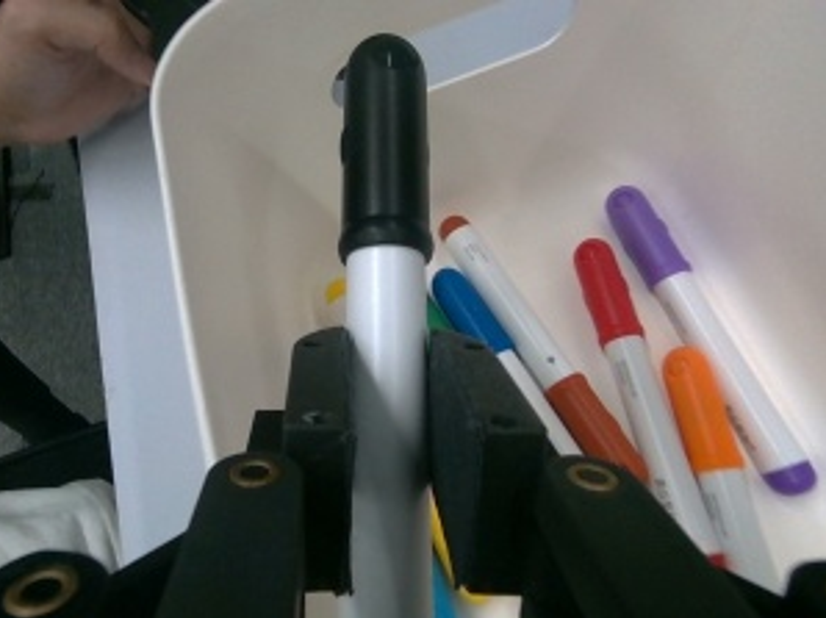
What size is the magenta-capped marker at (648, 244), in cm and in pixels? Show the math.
Physical span: about 4.3 cm
Edge pixels: (616, 189), (667, 275)
Apparent span = sqrt((667 - 616)^2 + (275 - 189)^2) = 100 px
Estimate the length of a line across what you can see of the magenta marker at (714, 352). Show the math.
Physical span: about 13.2 cm
Edge pixels: (615, 190), (800, 493)
Apparent span = sqrt((800 - 615)^2 + (493 - 190)^2) = 355 px
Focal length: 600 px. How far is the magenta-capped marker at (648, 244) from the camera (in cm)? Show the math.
Distance = focal length * physical span / apparent span = 600 * 4.3 / 100 = 25.8 cm
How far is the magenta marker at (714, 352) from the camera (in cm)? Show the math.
Distance = focal length * physical span / apparent span = 600 * 13.2 / 355 = 22.3 cm
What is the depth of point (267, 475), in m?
0.072
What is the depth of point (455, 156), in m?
0.243
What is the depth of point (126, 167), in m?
0.345
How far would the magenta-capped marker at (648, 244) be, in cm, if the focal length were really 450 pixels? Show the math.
Distance = focal length * physical span / apparent span = 450 * 4.3 / 100 = 19.4 cm
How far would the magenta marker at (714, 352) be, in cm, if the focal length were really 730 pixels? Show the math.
Distance = focal length * physical span / apparent span = 730 * 13.2 / 355 = 27.1 cm
